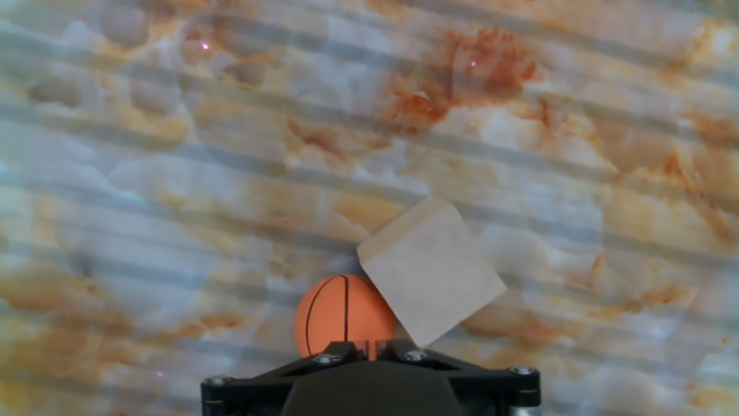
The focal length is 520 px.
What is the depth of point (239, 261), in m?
0.33
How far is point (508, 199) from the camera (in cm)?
34.2
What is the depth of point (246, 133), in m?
0.32
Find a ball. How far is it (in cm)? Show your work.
Pixel: (344, 313)
Opposite edges: (296, 315), (394, 317)
Apparent size = sqrt((394 - 296)^2 + (317 - 315)^2) = 98 px
Physical size: about 5.6 cm
Distance = focal length * physical size / apparent size = 520 * 5.6 / 98 = 29.7 cm
